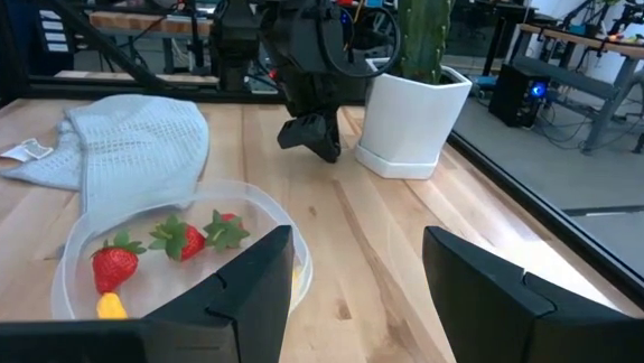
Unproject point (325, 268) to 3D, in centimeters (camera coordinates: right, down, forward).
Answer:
(0.3, 7.9, 33.4)

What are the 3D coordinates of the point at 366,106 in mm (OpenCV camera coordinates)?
(58, -96, 467)

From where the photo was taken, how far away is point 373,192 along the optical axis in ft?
1.476

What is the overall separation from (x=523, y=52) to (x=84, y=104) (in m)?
3.861

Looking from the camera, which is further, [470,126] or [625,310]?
[470,126]

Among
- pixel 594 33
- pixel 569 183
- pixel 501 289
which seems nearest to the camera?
pixel 501 289

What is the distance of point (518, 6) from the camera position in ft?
11.124

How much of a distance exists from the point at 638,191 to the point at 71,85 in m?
3.013

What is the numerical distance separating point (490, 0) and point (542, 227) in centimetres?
398.0

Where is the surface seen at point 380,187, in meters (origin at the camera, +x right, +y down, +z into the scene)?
(0.074, 0.008, 0.459)

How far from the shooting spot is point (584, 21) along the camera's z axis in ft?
9.630

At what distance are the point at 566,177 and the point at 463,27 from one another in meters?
2.351

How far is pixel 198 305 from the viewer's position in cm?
6.2

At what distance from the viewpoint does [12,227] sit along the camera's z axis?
13.44 inches

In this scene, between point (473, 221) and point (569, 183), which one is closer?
point (473, 221)

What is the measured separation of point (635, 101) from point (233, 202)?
3872mm

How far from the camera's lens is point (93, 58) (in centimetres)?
164.7

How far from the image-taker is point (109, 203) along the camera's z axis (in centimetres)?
37.5

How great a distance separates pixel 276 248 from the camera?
0.087 meters

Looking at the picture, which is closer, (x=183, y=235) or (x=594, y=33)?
(x=183, y=235)

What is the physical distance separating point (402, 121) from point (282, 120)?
24.1 cm

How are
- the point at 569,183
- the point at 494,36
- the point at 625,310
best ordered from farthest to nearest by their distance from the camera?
the point at 494,36 > the point at 569,183 > the point at 625,310

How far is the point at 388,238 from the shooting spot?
0.376 meters
